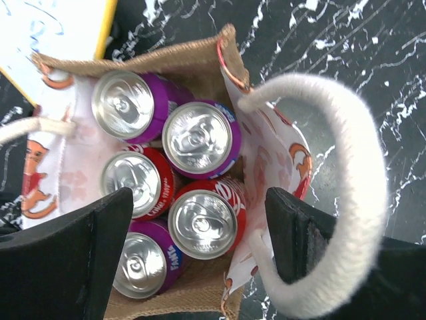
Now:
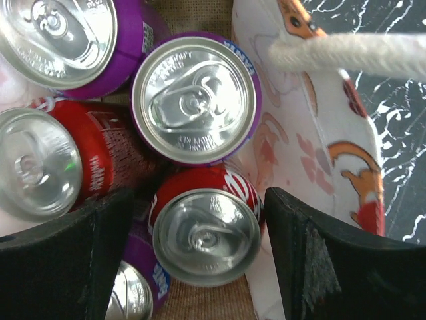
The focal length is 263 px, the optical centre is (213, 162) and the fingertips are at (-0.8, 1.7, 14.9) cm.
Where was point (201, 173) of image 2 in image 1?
[201, 182]
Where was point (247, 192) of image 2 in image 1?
[230, 195]
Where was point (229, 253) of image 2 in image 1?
[217, 235]
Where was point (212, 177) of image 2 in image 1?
[207, 184]
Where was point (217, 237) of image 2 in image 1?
[209, 223]
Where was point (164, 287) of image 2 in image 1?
[176, 262]
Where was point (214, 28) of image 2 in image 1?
[224, 94]
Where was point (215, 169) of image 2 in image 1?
[212, 180]
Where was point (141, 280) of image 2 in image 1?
[160, 254]
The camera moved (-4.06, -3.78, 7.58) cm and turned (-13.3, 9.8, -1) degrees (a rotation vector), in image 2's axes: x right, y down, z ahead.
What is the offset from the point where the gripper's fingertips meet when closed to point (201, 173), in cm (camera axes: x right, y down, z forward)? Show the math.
Same point in image 1: (201, 182)
Lens distortion: small
With the camera's turn undone = (201, 182) rotated by (13.3, -9.8, 1) degrees = (155, 120)
Shift in y = 120 - 173 = -53 px
Pixels from centre = 120 - 162 = -42 px
Depth = (focal length * move down - pixels from centre * move ahead) / shift = (263 * (-3.78) - (-42) * 7.58) / (-53) = (-994.14 - (-318.36)) / (-53) = -675.78 / (-53) = 12.8 cm
Right of the camera = (x - centre x) * depth / focal length = (201 - 213) * 12.8 / 263 = -0.6 cm
Down from the camera = (y - centre y) * depth / focal length = (173 - 162) * 12.8 / 263 = 0.5 cm
From the fingertips = (right, down, depth) - fingertips = (-0.6, 0.5, 12.8) - (-0.8, 1.7, 14.9) = (0.2, -1.2, -2.1) cm
Is that point where the fingertips would close? no
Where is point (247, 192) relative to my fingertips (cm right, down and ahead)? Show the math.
Same point in image 1: (230, 195)
Lens distortion: small
With the camera's turn undone = (230, 195) rotated by (13.3, -9.8, 1) degrees = (185, 133)
Shift in x = 185 - 247 = -62 px
Pixels from centre = 185 - 213 = -28 px
Depth = (focal length * move right - pixels from centre * move ahead) / shift = (263 * (-4.06) - (-28) * 7.58) / (-62) = (-1067.78 - (-212.24)) / (-62) = -855.54 / (-62) = 13.8 cm
Right of the camera = (x - centre x) * depth / focal length = (247 - 213) * 13.8 / 263 = 1.8 cm
Down from the camera = (y - centre y) * depth / focal length = (192 - 162) * 13.8 / 263 = 1.6 cm
From the fingertips = (right, down, depth) - fingertips = (1.8, 1.6, 13.8) - (-0.8, 1.7, 14.9) = (2.6, -0.1, -1.1) cm
Is that point where the fingertips would close? maybe
